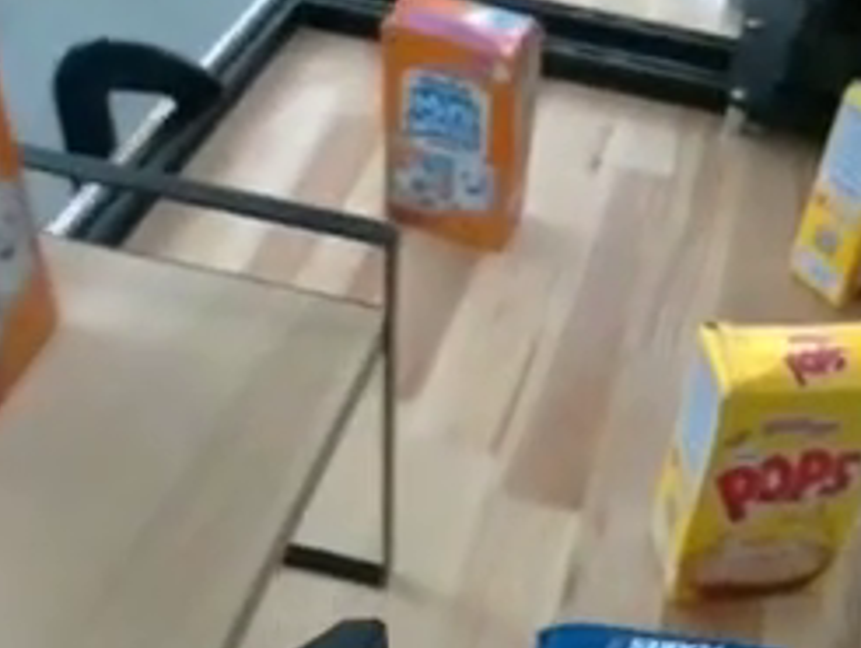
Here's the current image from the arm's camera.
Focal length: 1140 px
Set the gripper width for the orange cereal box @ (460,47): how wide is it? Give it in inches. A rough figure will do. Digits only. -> 3
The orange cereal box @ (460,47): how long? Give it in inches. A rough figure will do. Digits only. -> 5
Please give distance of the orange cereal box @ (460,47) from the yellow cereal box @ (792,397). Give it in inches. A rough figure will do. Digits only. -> 11
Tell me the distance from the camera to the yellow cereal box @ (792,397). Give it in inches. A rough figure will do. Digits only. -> 16
